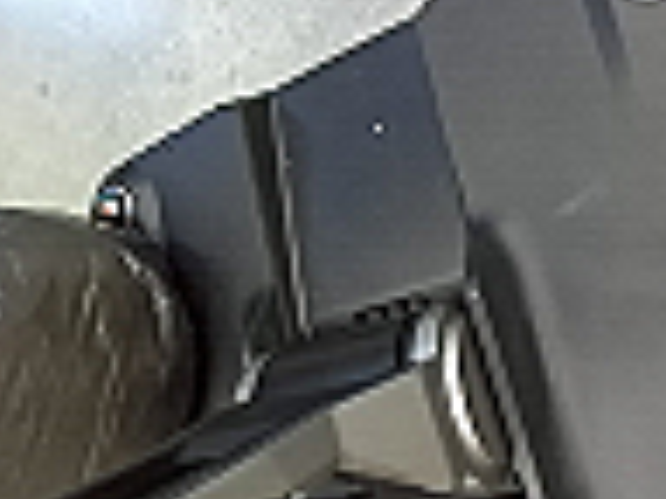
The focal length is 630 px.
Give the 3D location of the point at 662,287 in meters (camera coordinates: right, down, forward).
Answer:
(0.208, 0.024, 0.375)

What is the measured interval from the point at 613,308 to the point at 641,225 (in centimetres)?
5.7

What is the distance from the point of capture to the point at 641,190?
1.261 feet

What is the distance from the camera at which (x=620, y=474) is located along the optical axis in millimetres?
372

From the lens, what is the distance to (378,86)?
54.1cm

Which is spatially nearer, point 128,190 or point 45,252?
point 45,252

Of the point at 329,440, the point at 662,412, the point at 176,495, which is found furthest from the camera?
the point at 662,412

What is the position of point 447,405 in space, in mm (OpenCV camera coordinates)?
(65, 88, 348)

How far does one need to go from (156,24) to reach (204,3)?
0.098m

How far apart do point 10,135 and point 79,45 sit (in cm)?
22.4

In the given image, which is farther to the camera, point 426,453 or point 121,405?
point 121,405

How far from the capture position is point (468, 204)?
0.449 m

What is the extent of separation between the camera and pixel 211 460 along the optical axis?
0.279 m

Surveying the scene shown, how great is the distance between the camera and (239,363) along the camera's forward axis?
1.912ft

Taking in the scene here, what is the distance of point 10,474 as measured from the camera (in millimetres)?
449

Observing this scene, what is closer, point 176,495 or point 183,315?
point 176,495

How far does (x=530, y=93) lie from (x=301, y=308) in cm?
27.5

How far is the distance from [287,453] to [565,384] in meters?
0.211

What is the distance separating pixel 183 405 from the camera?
0.567 meters

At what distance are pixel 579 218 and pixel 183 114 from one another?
698mm

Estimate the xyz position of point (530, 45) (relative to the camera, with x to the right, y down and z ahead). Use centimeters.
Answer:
(13.9, -14.5, 42.6)

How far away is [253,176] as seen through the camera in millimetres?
595

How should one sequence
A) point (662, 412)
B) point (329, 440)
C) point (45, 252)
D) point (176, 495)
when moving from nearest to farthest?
point (176, 495)
point (329, 440)
point (662, 412)
point (45, 252)
